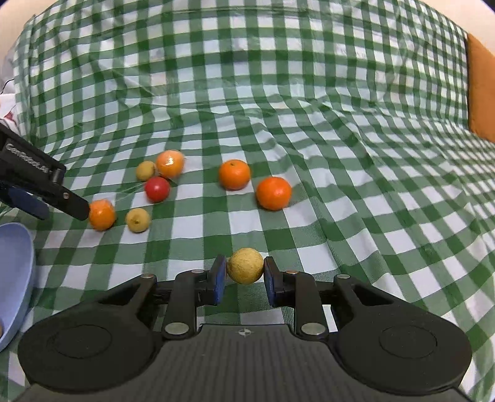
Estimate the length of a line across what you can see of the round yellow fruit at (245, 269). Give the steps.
Actual size ~ 2.2 cm
Edge pixels: (245, 248), (245, 284)
Size in pixels = 284 - 248 = 36 px
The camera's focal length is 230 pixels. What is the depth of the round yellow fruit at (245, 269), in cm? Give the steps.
Distance = focal length * actual size / size in pixels = 230 * 2.2 / 36 = 14.1 cm
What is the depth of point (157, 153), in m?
0.335
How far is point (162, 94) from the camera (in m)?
0.425
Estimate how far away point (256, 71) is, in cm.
44.5
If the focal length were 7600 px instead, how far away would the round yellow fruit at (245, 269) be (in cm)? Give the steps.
Distance = focal length * actual size / size in pixels = 7600 * 2.2 / 36 = 464.4 cm
